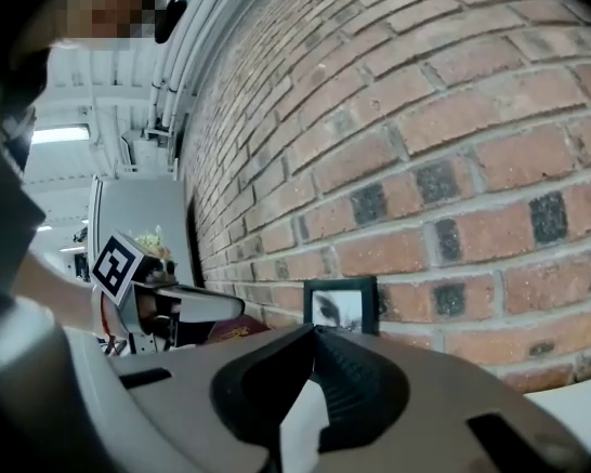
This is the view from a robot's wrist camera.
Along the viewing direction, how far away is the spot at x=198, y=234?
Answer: The depth is 91.6 cm.
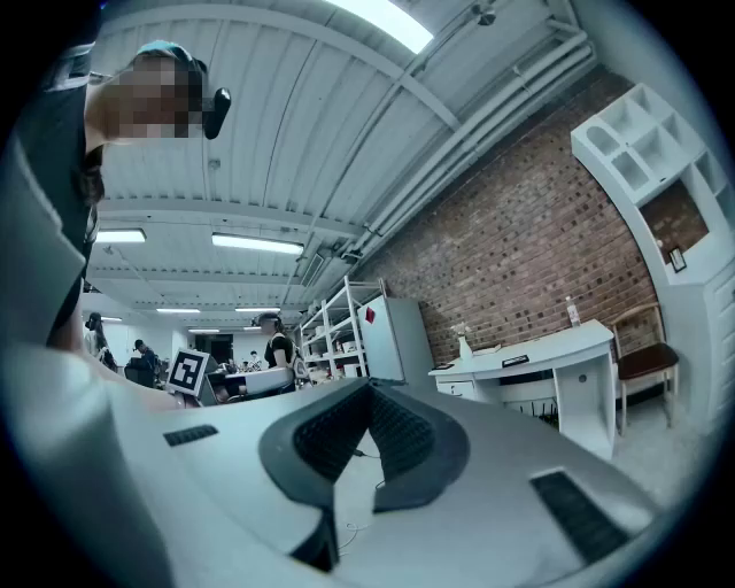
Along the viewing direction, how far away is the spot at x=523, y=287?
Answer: The depth is 115.5 cm.
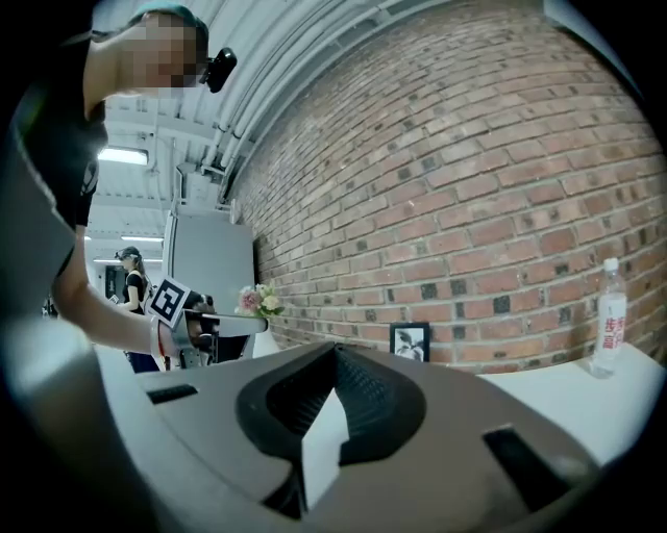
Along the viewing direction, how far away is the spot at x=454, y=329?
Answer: The depth is 32.4 cm.
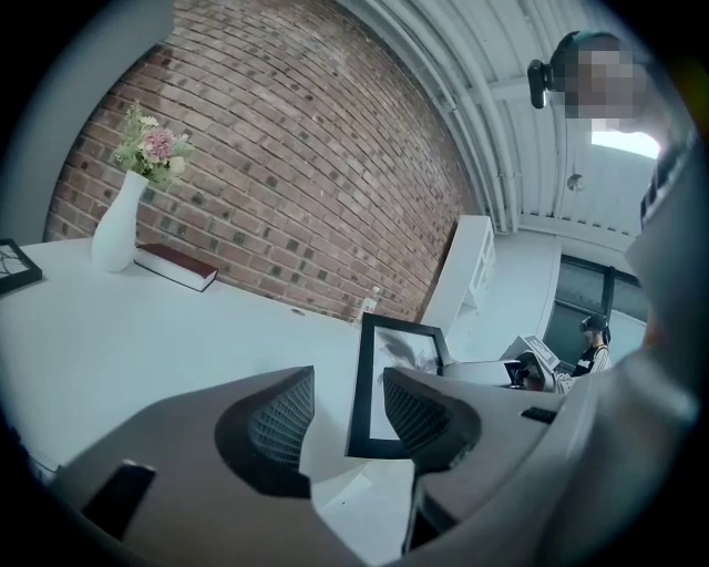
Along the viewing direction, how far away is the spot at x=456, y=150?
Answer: The depth is 121.3 cm.
